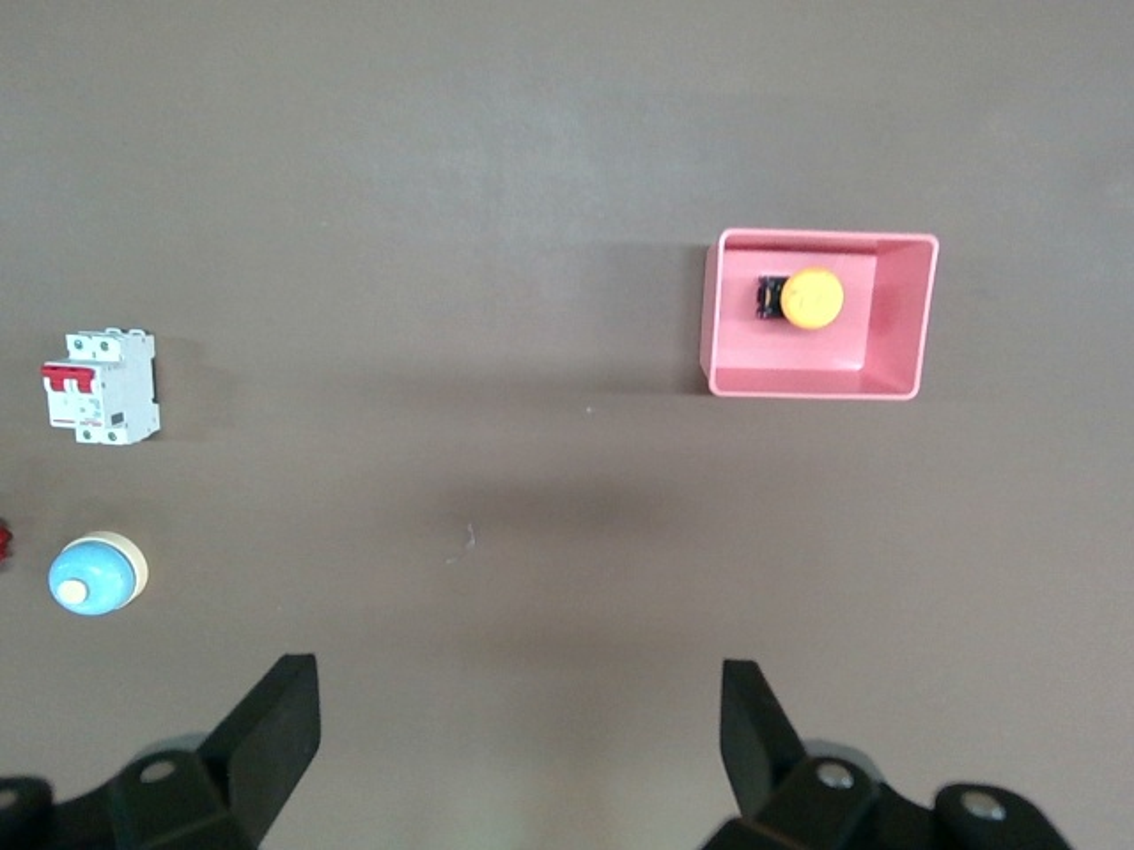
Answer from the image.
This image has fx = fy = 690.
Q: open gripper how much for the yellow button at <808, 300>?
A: About 0.039 meters.
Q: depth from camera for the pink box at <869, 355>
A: About 0.523 meters.
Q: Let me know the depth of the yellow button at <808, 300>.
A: About 0.435 meters.
